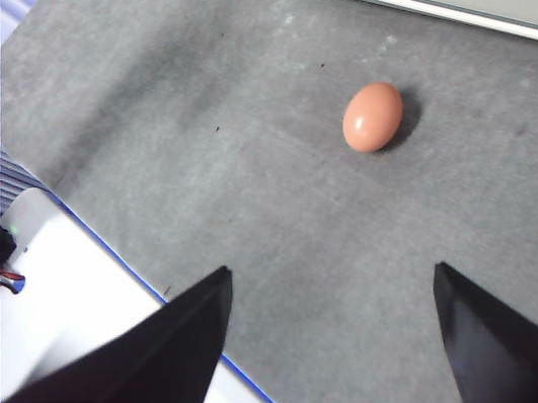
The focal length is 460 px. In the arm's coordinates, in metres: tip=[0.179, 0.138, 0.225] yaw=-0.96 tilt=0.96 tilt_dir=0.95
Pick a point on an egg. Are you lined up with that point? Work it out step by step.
Egg: pixel (372, 116)
Spot straight below the gripper: (470, 365)
Offset right in the picture ≈ -0.040 m
Offset up in the picture ≈ 0.168 m
Picture right, in the arm's axes = (cos(yaw), sin(yaw)) = (cos(-0.96), sin(-0.96)) = (0.574, -0.819)
Picture up, in the arm's axes = (-sin(yaw), cos(yaw)) = (0.819, 0.574)
Move = offset right × picture right + offset up × picture up = -0.040 × (0.574, -0.819) + 0.168 × (0.819, 0.574) = (0.115, 0.129) m
Goal = tip + move = (0.179, 0.138) + (0.115, 0.129) = (0.294, 0.267) m
Length of the move = √(0.115² + 0.129²) = 0.173 m
Lined up (within 0.02 m)? 0.173 ≥ 0.02, so no
